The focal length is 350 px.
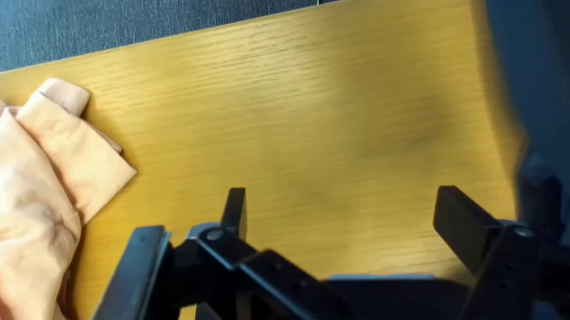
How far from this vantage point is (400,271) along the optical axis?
222mm

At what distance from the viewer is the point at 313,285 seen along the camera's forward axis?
8.4 cm

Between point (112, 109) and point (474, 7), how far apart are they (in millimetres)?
260

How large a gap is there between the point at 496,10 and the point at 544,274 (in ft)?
0.594

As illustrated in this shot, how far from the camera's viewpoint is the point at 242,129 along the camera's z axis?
0.795 ft

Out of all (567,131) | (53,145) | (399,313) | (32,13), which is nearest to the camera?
(399,313)

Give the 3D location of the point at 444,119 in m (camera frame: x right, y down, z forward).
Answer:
(0.102, -0.026, 0.225)

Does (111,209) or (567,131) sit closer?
(567,131)

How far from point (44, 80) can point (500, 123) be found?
12.83 inches

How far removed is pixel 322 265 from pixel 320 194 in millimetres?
47

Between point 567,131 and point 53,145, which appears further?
point 53,145

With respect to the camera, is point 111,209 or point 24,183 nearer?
point 24,183

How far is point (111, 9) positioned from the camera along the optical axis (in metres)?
1.069

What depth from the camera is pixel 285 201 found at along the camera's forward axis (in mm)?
235

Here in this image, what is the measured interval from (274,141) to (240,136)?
24 millimetres

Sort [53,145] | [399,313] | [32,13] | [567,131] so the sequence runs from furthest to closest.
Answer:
[32,13] → [53,145] → [567,131] → [399,313]

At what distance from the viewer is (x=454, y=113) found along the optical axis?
0.737ft

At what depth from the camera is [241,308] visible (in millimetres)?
96

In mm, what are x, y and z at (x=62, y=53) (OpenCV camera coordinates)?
(-694, -332, 1088)

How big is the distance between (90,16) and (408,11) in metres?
1.138

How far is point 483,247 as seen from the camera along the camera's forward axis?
127 millimetres

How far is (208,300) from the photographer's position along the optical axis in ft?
0.378

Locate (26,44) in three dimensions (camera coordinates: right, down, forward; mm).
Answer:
(-818, -367, 1103)
